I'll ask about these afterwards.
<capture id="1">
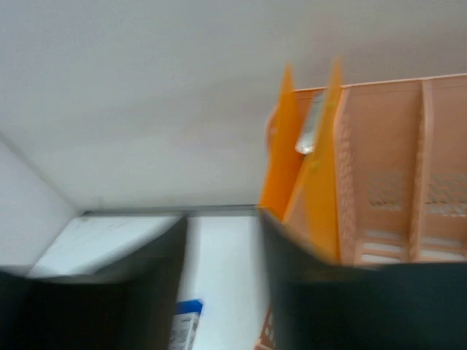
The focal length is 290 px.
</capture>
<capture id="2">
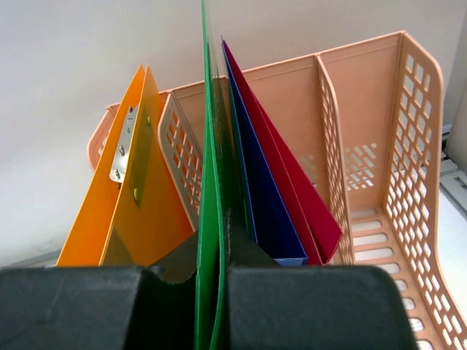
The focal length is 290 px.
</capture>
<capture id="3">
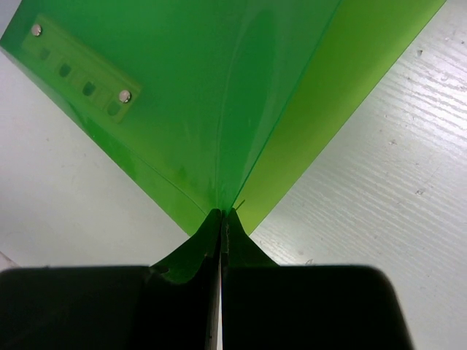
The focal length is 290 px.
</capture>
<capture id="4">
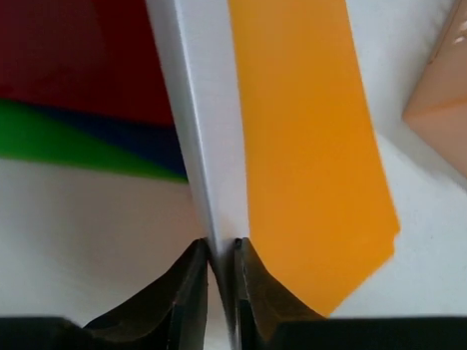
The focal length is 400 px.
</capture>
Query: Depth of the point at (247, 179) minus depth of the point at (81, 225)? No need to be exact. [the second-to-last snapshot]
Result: around -5cm
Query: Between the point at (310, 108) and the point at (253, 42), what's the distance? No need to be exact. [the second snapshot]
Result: around 12cm
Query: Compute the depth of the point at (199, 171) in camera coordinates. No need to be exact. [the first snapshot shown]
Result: around 61cm
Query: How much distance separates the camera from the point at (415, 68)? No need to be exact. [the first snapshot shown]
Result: around 37cm
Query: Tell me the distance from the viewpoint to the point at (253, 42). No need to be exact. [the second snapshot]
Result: around 36cm
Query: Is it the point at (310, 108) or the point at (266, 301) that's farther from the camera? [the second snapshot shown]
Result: the point at (310, 108)
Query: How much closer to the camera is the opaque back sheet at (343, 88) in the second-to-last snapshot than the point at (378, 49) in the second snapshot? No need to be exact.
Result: 10cm
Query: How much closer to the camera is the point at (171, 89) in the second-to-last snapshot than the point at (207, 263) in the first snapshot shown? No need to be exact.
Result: 36cm
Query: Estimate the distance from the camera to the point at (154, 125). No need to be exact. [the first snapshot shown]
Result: around 55cm
